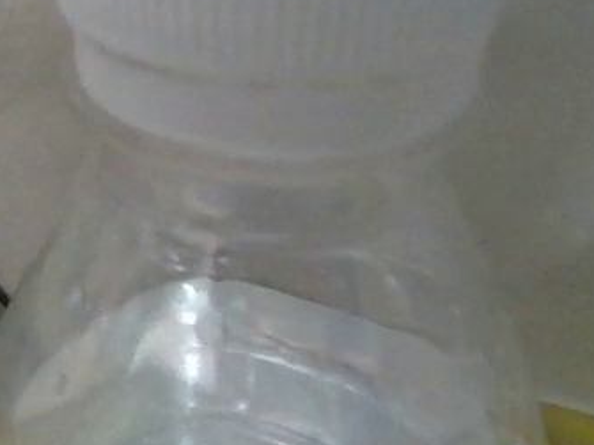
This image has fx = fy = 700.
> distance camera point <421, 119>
By my estimate, point <421, 119> is 83 millimeters from the camera.
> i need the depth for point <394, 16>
From the lens, point <394, 16> is about 73 millimeters away.
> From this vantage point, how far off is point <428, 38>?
The depth of point <428, 38> is 75 millimeters.
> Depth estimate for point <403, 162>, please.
Point <403, 162> is at a depth of 86 millimeters.
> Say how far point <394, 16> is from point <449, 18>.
The segment joining point <394, 16> and point <449, 18> has a length of 6 millimeters.
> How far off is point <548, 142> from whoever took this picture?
The photo places point <548, 142> at a depth of 85 millimeters.
